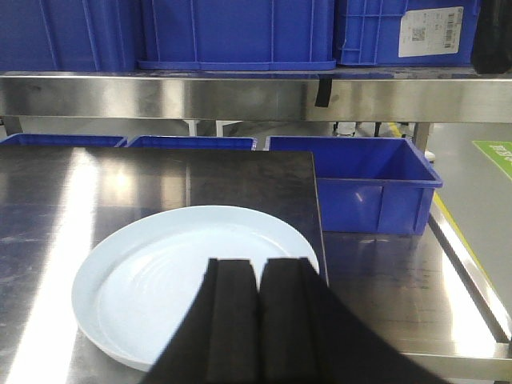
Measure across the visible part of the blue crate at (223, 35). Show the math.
Actual size ≈ 32.2 cm
Opposite edges: (146, 35), (332, 35)
Apparent size = 332 - 146 = 186 px
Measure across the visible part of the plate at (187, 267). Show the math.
Actual size ≈ 18.0 cm
Opposite edges: (82, 330), (274, 217)
Apparent size = √((274 - 82)² + (330 - 217)²) = 223 px
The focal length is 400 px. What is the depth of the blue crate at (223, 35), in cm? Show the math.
Depth = focal length × actual size / apparent size = 400 × 32.2 / 186 = 69.2 cm
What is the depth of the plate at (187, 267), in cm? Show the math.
Depth = focal length × actual size / apparent size = 400 × 18.0 / 223 = 32.3 cm
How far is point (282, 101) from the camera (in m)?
0.54
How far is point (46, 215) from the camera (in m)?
0.41
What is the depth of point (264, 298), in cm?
9.5
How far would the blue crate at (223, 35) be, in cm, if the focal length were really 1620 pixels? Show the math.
Depth = focal length × actual size / apparent size = 1620 × 32.2 / 186 = 280.5 cm
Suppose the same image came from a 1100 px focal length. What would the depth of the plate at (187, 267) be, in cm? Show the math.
Depth = focal length × actual size / apparent size = 1100 × 18.0 / 223 = 88.8 cm
